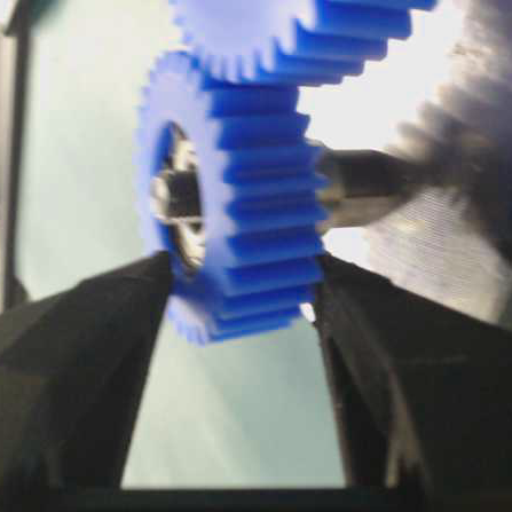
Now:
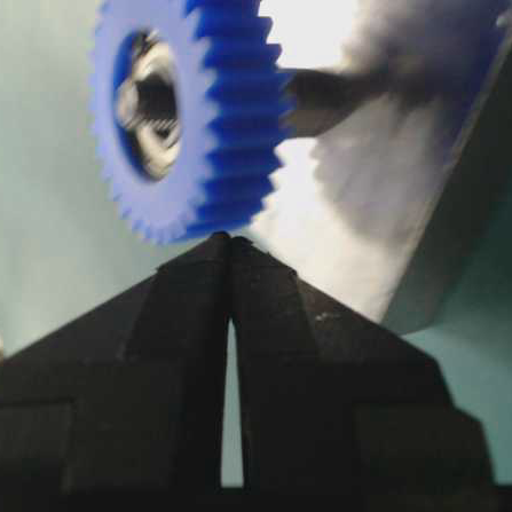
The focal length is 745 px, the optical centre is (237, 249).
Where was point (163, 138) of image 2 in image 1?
[196, 230]
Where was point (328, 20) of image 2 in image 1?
[382, 99]
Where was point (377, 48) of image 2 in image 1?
[435, 132]
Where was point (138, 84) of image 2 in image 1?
[170, 176]
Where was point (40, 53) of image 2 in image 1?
[110, 118]
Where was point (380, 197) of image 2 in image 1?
[441, 295]
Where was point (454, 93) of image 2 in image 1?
out of view
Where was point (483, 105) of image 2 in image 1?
out of view
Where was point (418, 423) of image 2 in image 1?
on the gripper
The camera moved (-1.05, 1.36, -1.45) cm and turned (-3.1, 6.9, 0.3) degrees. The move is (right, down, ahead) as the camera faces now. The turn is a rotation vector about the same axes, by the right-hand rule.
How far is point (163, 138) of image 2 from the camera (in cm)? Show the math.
In image 1: (196, 230)
Lens distortion: small
Without the rotation = (196, 230) rotated by (3.1, -6.9, -0.3) degrees = (104, 189)
Parallax in x = 104 - 163 = -59 px
Pixels from centre = 104 - 237 = -133 px
Depth = (focal length · move right - pixels from centre · move ahead) / parallax = (745 · (-1.05) - (-133) · (-1.45)) / (-59) = (-782.25 - 192.85) / (-59) = -975.1 / (-59) = 16.5 cm
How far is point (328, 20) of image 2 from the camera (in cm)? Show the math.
In image 1: (382, 99)
Lens distortion: small
Without the rotation = (382, 99) rotated by (3.1, -6.9, -0.3) degrees = (291, 59)
Parallax in y = 59 - 20 = 39 px
Pixels from centre = 59 - 249 = -190 px
Depth = (focal length · move down - pixels from centre · move ahead) / parallax = (745 · 1.36 - (-190) · (-1.45)) / 39 = (1013.2 - 275.5) / 39 = 737.7 / 39 = 18.9 cm
